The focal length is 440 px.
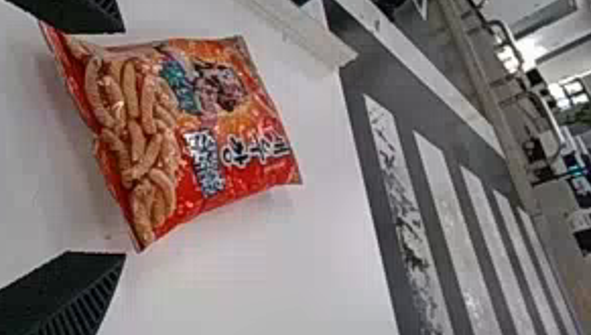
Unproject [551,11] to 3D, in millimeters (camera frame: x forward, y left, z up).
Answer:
(9810, -5725, 3516)

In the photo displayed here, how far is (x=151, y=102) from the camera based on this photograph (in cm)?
30.8

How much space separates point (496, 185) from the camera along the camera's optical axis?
16.449 feet

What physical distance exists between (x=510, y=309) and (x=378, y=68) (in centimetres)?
217.3

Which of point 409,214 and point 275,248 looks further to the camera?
point 409,214

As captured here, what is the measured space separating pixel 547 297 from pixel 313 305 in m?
5.233

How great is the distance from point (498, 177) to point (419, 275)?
333.6 cm

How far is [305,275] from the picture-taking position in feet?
1.492

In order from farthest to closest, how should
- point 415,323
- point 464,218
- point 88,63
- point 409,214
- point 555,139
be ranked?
point 555,139, point 464,218, point 409,214, point 415,323, point 88,63

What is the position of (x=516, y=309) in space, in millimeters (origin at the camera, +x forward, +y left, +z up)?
(3724, -1804, -1158)

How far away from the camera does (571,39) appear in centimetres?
1032.2

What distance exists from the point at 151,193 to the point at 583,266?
8160mm

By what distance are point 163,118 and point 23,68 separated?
4.03 inches

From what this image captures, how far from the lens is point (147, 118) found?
0.984 feet

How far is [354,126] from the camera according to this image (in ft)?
8.521

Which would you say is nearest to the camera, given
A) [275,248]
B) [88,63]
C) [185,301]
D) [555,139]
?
[88,63]

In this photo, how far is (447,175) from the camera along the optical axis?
12.177 feet

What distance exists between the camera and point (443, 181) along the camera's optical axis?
139.43 inches

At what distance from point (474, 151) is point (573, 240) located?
3.767m

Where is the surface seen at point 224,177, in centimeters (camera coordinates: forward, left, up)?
(35.0, 5.7, -0.8)

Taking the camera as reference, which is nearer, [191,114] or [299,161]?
[191,114]

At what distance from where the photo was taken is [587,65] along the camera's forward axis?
10.671 m

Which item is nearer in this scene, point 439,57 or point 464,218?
point 464,218
